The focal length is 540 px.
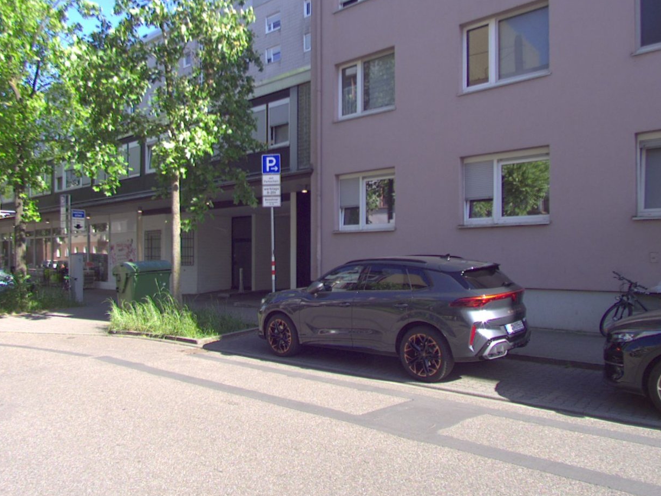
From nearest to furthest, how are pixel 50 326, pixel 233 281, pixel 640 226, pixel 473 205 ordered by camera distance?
pixel 640 226 → pixel 473 205 → pixel 50 326 → pixel 233 281

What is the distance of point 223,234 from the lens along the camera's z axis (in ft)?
76.1

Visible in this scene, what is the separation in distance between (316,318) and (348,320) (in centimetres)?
73

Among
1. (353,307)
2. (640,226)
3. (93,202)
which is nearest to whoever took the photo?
(353,307)

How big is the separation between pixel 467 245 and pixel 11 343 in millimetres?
9623

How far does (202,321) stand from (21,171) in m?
8.93

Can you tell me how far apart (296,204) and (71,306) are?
26.1ft

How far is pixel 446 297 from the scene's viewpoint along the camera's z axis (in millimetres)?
7094

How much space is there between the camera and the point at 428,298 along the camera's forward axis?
7.14 metres

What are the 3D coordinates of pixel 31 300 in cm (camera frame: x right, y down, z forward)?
(-981, 169, 1698)

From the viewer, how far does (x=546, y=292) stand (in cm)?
1040

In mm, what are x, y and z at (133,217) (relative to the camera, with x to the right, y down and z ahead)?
(-8765, -1299, 23485)

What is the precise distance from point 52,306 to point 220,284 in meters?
7.77

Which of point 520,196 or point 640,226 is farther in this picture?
point 520,196

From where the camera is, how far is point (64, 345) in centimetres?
1044

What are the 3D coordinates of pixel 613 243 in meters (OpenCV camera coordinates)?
(4.87, -0.08, 9.77)

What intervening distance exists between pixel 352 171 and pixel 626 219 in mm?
5973

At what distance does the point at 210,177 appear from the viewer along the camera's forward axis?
42.7 feet

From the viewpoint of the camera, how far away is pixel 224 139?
1370cm

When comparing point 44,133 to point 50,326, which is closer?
point 50,326

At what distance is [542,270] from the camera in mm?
10499

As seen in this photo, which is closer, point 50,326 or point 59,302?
point 50,326

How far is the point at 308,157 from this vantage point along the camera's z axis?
1706 centimetres
